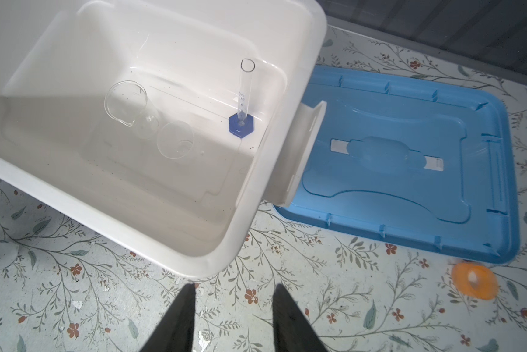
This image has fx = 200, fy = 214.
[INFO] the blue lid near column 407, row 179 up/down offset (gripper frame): Down by 51 millimeters.
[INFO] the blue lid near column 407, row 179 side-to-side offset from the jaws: Right by 262 millimeters.
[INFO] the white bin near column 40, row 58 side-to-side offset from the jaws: Left by 237 millimeters.
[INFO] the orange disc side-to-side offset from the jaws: Right by 319 millimeters.
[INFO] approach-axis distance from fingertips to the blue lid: 206 millimeters.
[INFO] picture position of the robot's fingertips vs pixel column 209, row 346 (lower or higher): Higher.
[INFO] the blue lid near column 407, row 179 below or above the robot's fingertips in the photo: Above.
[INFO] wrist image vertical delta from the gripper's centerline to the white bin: Up by 97 millimeters.
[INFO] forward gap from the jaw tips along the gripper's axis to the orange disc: 122 millimeters.
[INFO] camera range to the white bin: 254 millimeters.
